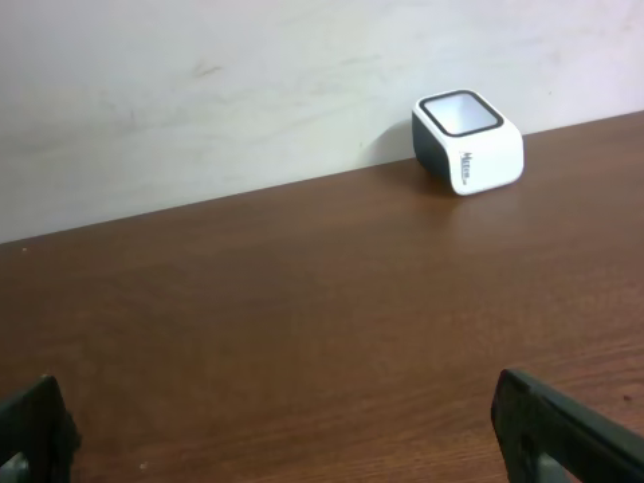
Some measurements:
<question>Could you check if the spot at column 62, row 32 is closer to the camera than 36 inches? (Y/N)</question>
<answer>Y</answer>
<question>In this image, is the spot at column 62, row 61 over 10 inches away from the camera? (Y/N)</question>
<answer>Y</answer>
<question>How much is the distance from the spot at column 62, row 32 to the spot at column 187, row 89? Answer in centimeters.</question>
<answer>roughly 16.1 centimeters</answer>
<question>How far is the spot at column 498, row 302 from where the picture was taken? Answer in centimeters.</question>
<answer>roughly 36.1 centimeters</answer>
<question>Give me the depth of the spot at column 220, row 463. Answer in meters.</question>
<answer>roughly 0.267 meters</answer>
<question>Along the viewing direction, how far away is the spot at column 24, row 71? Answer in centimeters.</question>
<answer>roughly 51.7 centimeters</answer>
